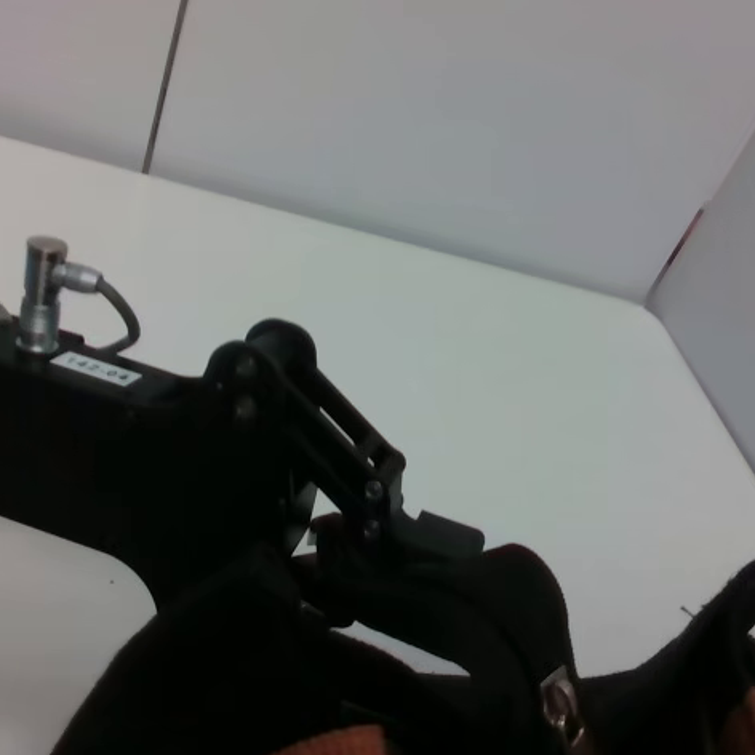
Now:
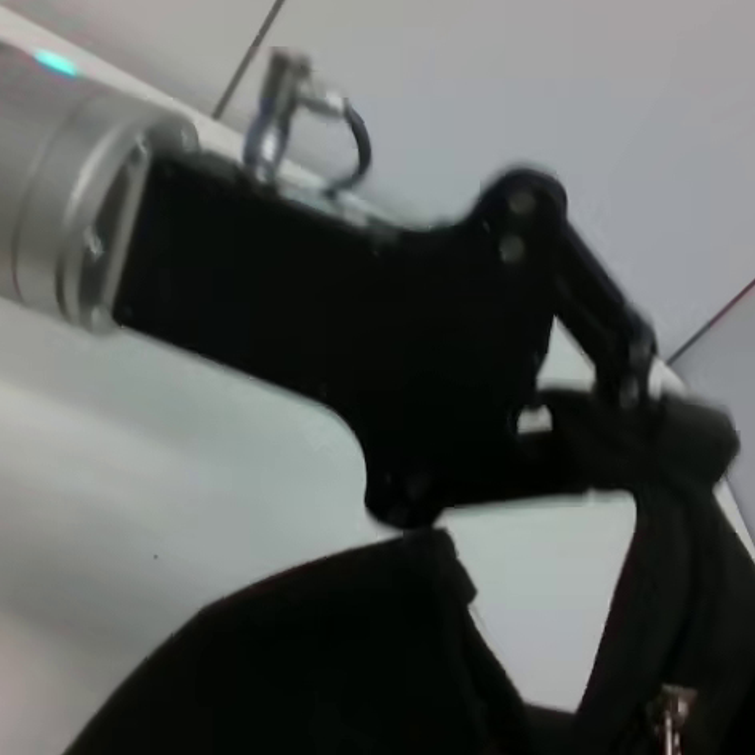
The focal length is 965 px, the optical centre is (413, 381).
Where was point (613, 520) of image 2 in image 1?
[587, 466]
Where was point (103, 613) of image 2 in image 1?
[62, 644]
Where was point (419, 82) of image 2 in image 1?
[323, 94]
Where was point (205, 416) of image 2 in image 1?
hidden
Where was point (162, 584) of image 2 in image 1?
[118, 608]
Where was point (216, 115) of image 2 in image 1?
[145, 170]
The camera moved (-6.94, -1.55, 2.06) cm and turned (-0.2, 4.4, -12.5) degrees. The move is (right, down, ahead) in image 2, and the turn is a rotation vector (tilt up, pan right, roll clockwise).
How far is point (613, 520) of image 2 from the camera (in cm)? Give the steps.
In image 1: (587, 466)
Lens distortion: small
With the camera's turn undone = (587, 466) rotated by (0.2, -4.4, 12.5) degrees = (490, 489)
Disparity in x = 490 - 613 = -123 px
Pixels from centre = 490 - 413 = 77 px
Depth = (focal length × move right - pixels from centre × move ahead) / disparity = (965 × (-6.94) - 77 × 2.06) / (-123) = (-6697.1 - 158.62) / (-123) = -6855.72 / (-123) = 55.7 cm
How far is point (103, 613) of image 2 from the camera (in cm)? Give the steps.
In image 1: (62, 644)
Lens distortion: small
With the camera's turn undone = (62, 644) rotated by (0.2, -4.4, 12.5) degrees = (-74, 556)
Disparity in x = -74 - 103 = -177 px
Pixels from centre = -74 - 413 = -487 px
Depth = (focal length × move right - pixels from centre × move ahead) / disparity = (965 × (-6.94) - (-487) × 2.06) / (-177) = (-6697.1 - (-1003.22)) / (-177) = -5693.88 / (-177) = 32.2 cm
